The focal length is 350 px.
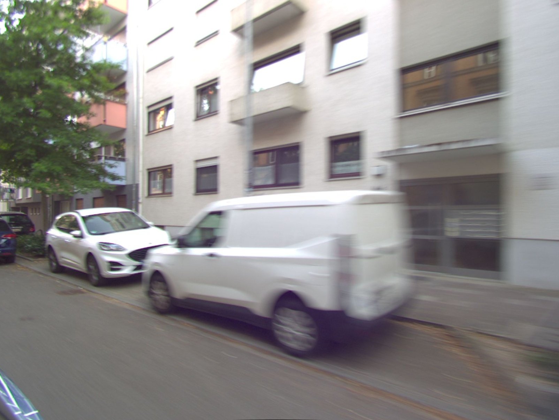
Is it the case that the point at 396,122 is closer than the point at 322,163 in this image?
Yes

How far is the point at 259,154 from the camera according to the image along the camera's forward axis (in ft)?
38.7

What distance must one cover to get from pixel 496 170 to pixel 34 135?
13496 millimetres

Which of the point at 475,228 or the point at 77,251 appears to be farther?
the point at 77,251

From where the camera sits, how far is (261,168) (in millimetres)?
11226

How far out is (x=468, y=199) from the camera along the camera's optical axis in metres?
7.07

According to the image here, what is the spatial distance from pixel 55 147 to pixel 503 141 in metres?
13.9

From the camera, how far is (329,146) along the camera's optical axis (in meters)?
9.32

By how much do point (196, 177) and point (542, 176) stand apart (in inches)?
414

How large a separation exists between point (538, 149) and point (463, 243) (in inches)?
83.4

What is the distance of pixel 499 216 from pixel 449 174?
1234 millimetres

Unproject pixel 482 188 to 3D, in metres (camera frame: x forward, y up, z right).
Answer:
(6.92, 0.42, 4.03)

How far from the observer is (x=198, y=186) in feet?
43.2

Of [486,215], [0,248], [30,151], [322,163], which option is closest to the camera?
[486,215]

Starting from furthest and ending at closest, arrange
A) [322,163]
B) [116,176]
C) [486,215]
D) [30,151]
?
[116,176] → [30,151] → [322,163] → [486,215]

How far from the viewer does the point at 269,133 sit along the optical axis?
417 inches

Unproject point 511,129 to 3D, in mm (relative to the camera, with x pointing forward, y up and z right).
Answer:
(6486, 1451, 4319)

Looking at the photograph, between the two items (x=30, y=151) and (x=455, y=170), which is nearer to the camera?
(x=455, y=170)

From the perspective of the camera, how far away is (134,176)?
16.1 metres

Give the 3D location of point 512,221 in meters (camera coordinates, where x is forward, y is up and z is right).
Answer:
(6.51, -0.21, 4.34)

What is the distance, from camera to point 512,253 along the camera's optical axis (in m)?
6.49

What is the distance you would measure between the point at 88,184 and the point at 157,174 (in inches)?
157

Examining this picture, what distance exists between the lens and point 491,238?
6805 millimetres
